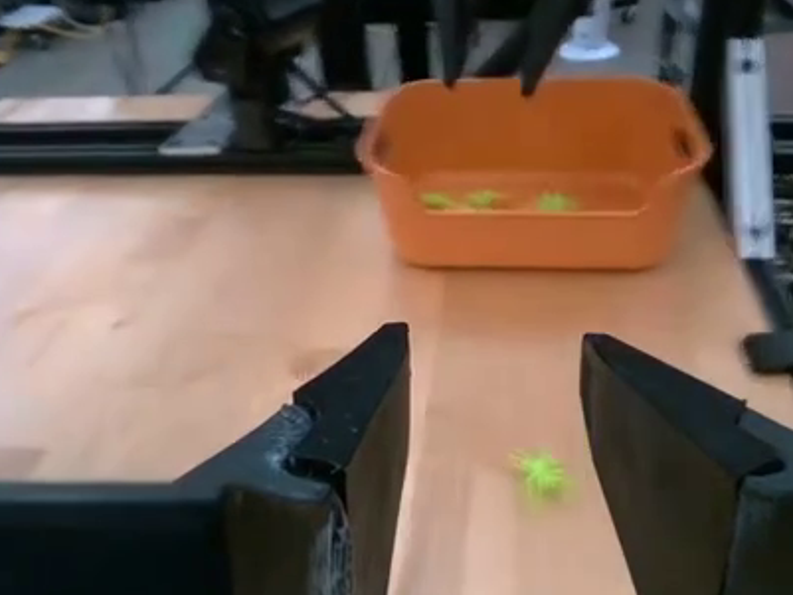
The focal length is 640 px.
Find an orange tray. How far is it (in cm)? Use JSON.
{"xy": [540, 182], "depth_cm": 49.7}
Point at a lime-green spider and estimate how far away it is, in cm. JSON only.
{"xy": [546, 481], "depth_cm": 28.6}
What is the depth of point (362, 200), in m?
0.505
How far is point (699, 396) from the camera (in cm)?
7.7
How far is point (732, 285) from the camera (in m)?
0.393
